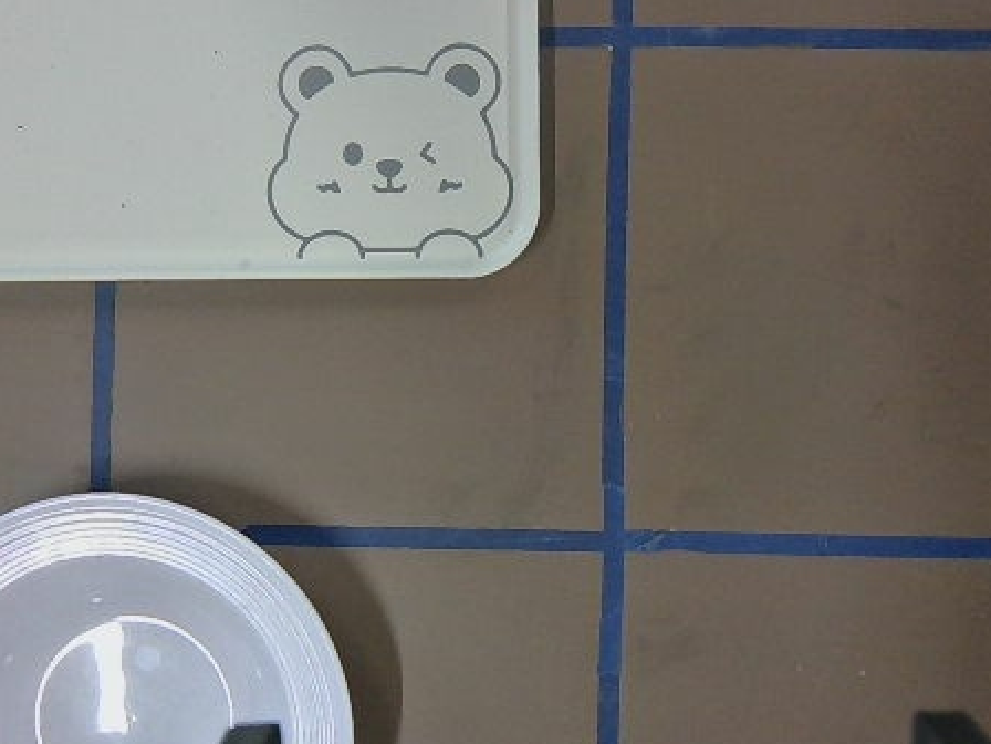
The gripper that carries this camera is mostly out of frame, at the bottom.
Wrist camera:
**Question:** In gripper-forward terms, how far away is the tray at (136, 58) from the tips, in meters?
**Answer:** 0.352

**Question:** Tell me the sideways distance I'd have to cover to line up with the tray at (136, 58). Measure in meters. Use signs: + is left.
**Answer:** 0.195

**Question:** need the TCP aimed at the tray at (136, 58), camera frame up or down?
**Answer:** up

